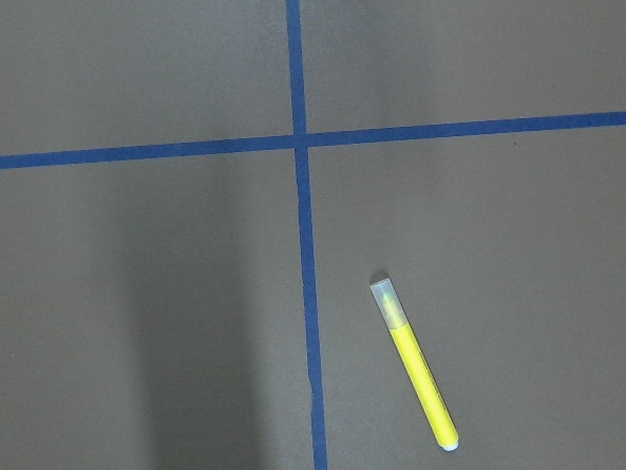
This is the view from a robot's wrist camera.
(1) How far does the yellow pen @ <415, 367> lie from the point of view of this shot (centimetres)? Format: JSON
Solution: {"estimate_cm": 36.7}
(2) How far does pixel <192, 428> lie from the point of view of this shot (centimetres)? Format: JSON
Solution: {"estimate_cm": 37.4}
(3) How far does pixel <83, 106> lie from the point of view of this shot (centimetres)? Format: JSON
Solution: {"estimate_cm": 36.8}
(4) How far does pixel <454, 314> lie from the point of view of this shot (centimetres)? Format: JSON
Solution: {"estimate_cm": 37.1}
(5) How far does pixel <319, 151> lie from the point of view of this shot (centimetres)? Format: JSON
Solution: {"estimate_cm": 36.8}
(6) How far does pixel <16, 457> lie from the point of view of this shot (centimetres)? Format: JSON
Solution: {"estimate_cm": 37.4}
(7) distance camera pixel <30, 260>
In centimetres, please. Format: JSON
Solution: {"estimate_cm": 37.1}
